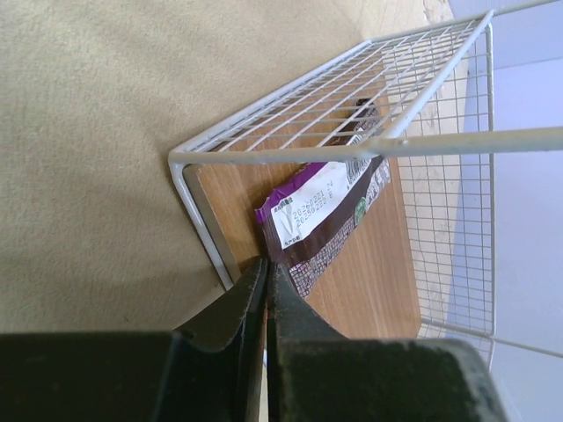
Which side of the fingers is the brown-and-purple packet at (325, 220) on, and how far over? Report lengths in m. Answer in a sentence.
I need to move sideways to line up with the brown-and-purple packet at (325, 220), and the move is 0.027 metres right.
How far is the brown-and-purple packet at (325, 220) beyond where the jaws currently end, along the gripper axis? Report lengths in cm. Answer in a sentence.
The forward distance from the fingertips along the gripper's pointing direction to the brown-and-purple packet at (325, 220) is 2.7 centimetres.
